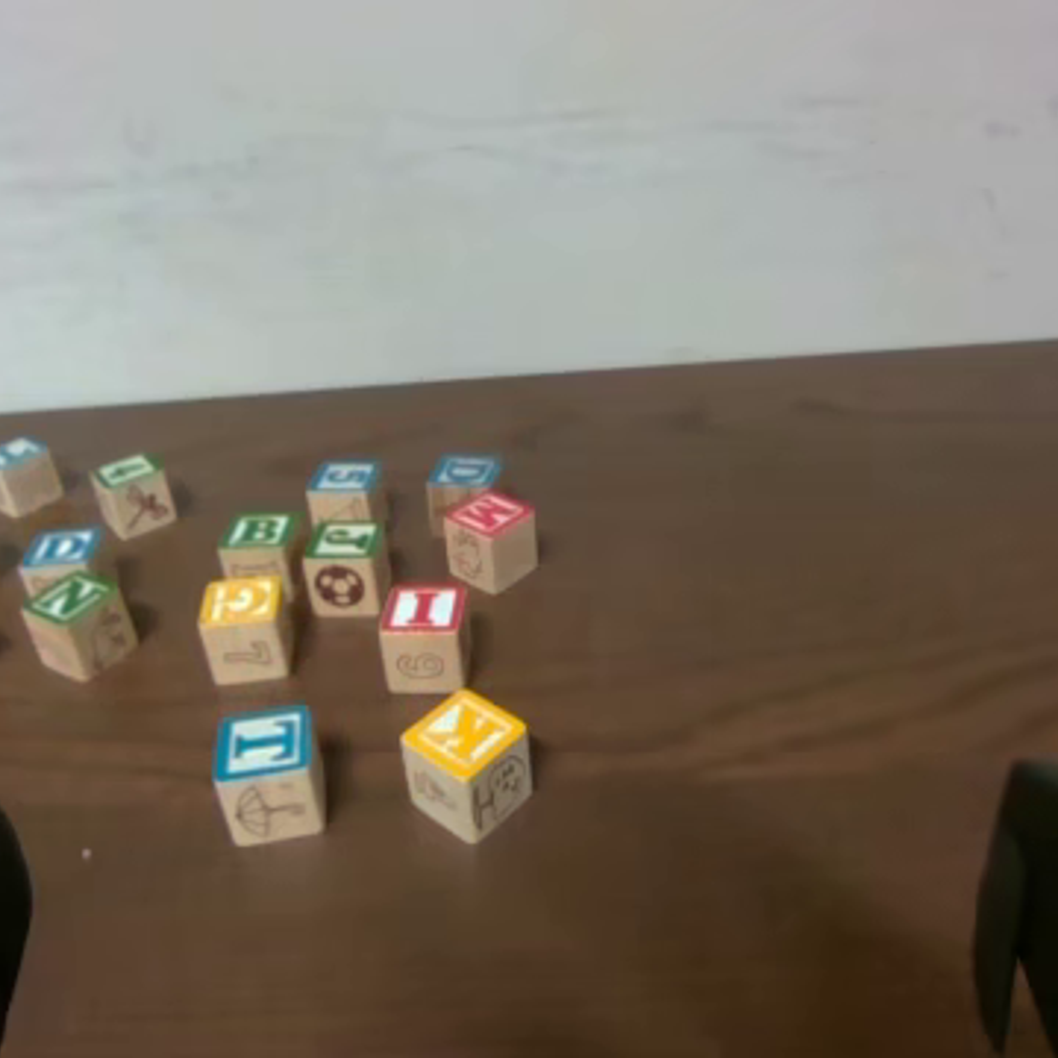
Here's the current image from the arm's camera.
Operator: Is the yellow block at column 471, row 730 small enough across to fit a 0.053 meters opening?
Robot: Yes.
